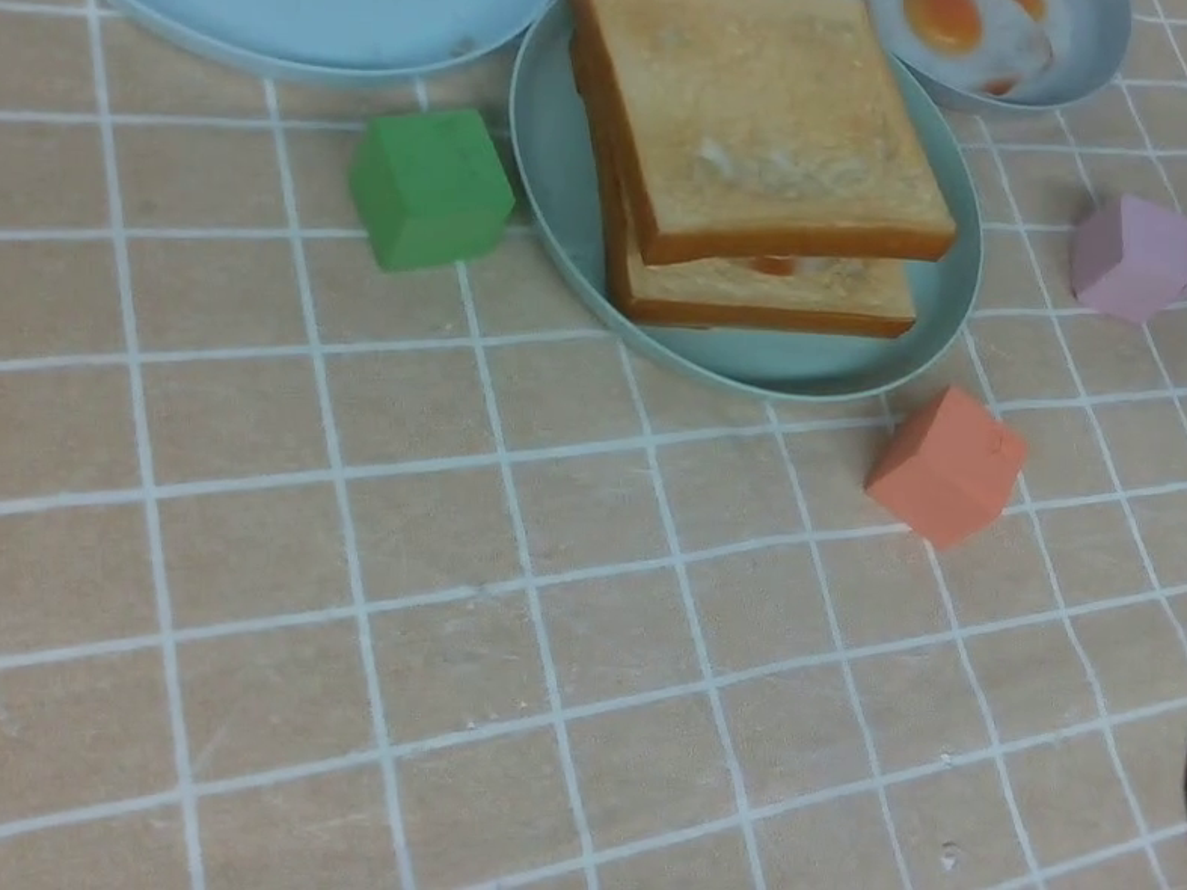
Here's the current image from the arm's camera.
[request] For this photo, is the egg at (949, 24) or the mint-green plate closer to the camera?
[reply] mint-green plate
[request] What's the minimum gripper opening that fits around the orange-red block, in centimeters? Digits only.
[reply] 4.3
[request] Range to the orange-red block, in centimeters? Digits only.
[reply] 45.0
